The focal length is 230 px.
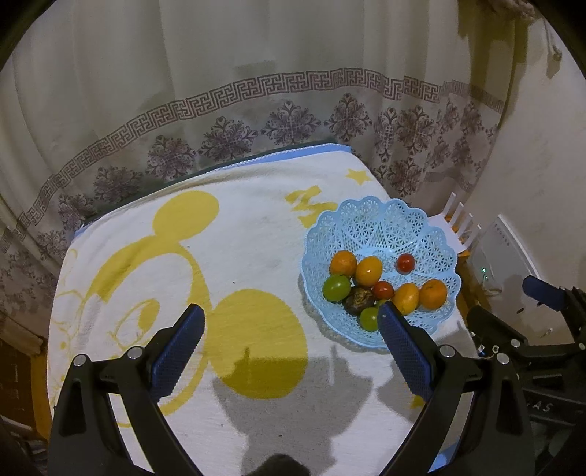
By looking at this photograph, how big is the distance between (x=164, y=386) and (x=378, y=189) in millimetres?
429

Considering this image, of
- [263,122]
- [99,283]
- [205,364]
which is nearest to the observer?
[205,364]

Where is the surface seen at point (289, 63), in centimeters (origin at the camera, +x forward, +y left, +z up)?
(36.4, 0.4, 37.4)

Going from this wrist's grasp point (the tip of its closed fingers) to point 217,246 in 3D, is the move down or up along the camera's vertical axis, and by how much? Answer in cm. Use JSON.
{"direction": "up", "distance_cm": 2.6}

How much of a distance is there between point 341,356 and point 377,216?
0.208 metres

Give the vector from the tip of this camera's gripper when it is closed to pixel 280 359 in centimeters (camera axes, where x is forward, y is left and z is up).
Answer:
(12.4, 1.3, -11.3)

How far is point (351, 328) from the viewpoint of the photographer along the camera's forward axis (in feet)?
0.787

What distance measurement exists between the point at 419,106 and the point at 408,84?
0.062m

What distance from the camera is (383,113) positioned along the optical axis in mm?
414

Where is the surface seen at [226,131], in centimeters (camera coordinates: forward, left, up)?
(46.0, 14.8, 25.2)

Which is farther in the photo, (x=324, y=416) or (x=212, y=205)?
(x=212, y=205)

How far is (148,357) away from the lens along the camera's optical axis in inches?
2.60

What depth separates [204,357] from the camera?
26.1cm

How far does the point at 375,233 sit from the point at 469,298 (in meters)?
1.016

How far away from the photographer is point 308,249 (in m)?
0.286

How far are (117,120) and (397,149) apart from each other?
0.713m

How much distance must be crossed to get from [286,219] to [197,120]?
0.993 ft

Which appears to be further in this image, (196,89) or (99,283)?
(196,89)

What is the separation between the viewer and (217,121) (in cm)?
42.9

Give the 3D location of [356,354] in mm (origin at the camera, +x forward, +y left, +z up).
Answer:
(245, -81, -140)

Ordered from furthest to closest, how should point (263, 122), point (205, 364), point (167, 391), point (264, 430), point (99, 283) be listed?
point (263, 122), point (99, 283), point (205, 364), point (264, 430), point (167, 391)

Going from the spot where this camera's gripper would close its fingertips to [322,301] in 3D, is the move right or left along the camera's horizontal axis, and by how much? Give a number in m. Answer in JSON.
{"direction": "right", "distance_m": 0.037}

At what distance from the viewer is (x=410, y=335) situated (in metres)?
0.079

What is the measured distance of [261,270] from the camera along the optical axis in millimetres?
329

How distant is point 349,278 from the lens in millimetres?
288

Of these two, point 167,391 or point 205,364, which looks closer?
point 167,391

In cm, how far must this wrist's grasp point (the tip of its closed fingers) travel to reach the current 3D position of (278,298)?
17.8
